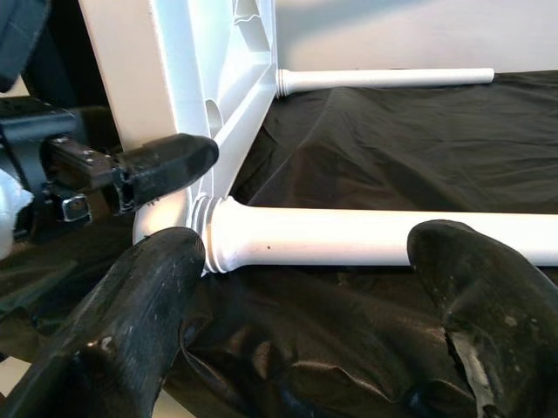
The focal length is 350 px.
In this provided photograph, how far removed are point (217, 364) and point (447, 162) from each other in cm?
26.8

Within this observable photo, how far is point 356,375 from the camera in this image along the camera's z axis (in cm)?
15.5

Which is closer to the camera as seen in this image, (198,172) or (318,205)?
(198,172)

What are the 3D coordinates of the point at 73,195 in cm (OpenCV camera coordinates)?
(-7.6, -0.3, 12.9)

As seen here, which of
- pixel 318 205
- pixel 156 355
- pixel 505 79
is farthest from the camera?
pixel 505 79

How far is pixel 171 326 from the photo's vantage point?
76mm

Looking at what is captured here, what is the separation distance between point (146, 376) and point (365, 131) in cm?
38.2

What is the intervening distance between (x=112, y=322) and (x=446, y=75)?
601 mm

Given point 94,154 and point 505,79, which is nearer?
point 94,154

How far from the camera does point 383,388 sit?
149 millimetres

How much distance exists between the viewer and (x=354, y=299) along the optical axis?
7.51 inches

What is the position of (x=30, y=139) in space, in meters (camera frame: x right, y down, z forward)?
(-0.087, -0.022, 0.122)

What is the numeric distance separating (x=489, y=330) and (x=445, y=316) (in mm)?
15

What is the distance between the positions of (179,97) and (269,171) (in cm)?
16.9

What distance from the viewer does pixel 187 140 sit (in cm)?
17.5

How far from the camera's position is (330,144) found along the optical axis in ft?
1.258

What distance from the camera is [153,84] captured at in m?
0.171

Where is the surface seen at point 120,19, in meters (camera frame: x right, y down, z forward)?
(-0.072, -0.084, 0.158)

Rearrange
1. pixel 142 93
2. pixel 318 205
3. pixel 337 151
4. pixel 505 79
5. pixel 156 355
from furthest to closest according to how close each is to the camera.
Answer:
pixel 505 79 → pixel 337 151 → pixel 318 205 → pixel 142 93 → pixel 156 355

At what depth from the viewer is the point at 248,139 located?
0.361 meters

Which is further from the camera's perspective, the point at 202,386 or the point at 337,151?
the point at 337,151

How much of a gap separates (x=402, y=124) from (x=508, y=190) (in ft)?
0.575

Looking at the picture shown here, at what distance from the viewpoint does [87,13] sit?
15.8 cm
